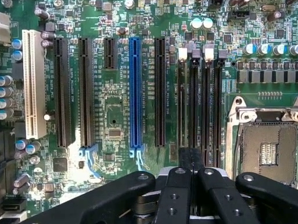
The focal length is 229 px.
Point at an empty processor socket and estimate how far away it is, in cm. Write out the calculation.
Location: (270, 152)
Opposite edges: (241, 150), (295, 154)
Size in pixels = sqrt((295 - 241)**2 + (154 - 150)**2) = 54 px
True size ~ 5.1 cm
Distance = focal length * true size / size in pixels = 229 * 5.1 / 54 = 21.6 cm
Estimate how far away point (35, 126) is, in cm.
18.2
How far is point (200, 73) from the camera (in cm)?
19.6
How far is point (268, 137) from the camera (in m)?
0.202
